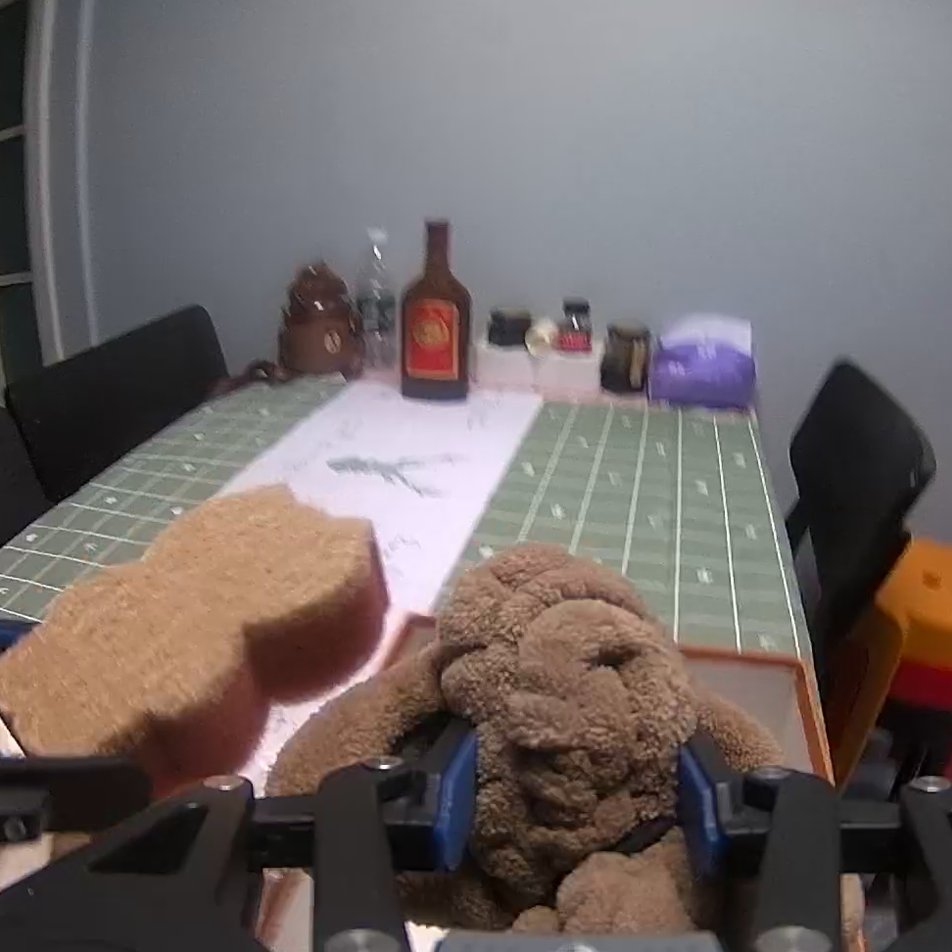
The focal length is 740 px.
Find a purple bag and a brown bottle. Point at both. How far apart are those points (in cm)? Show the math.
Purple bag: at (705, 358), depth: about 101.6 cm
Brown bottle: at (433, 312), depth: about 93.9 cm
Gap in the image plane: about 38.0 cm
Depth gap = 101.6 - 93.9 = 7.7 cm
Total distance = sqrt(gap in the image plane^2 + depth gap^2) = sqrt(38.0^2 + 7.7^2) = 38.8 cm
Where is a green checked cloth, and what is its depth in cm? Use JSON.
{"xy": [642, 490], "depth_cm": 80.1}
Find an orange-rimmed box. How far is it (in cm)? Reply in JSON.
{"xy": [772, 684], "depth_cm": 38.0}
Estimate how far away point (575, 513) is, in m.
0.743
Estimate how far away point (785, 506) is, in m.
1.106
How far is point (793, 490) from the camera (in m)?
1.117
